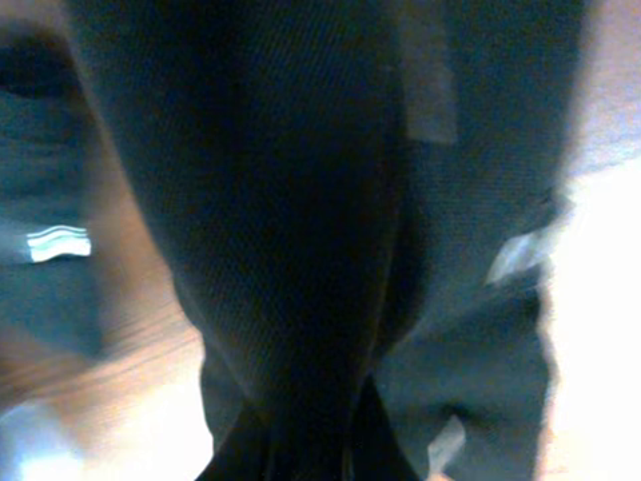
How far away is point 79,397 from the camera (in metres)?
0.268

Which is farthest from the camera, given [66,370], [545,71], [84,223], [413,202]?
[66,370]

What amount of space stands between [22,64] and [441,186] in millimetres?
192

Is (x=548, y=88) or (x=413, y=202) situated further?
(x=413, y=202)

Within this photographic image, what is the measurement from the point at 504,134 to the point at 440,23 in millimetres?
43

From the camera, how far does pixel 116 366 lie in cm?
24.8

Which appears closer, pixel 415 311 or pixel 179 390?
pixel 415 311

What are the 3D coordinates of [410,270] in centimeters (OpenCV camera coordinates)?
(3.5, 1.2, 17.4)

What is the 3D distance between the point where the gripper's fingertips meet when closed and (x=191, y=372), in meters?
0.158

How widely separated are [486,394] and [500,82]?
0.419ft

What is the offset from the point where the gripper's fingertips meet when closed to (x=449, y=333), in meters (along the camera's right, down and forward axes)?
(0.062, 0.005, 0.093)

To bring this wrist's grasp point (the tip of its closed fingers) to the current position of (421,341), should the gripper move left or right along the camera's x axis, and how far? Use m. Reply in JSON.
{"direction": "right", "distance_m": 0.051}

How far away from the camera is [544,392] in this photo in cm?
18.5

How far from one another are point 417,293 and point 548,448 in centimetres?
9.3

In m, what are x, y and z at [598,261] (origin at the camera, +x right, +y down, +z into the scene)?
(0.099, 0.007, 0.162)

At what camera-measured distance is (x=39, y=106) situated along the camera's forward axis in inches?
7.56

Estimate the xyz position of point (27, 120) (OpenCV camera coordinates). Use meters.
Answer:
(-0.139, -0.057, 0.194)

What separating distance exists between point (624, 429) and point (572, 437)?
19 mm

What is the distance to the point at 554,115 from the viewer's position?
14.7cm

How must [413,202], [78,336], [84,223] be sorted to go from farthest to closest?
[78,336] > [84,223] > [413,202]

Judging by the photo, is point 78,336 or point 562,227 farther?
point 78,336

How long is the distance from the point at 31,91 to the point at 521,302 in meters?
0.232

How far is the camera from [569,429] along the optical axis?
0.621 ft

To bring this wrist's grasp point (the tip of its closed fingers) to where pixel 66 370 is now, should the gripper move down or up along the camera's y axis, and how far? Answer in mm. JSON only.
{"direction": "down", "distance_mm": 48}

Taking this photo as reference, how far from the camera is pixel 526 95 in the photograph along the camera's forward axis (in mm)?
147

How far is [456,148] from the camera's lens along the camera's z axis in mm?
159

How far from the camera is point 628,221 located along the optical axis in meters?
0.154
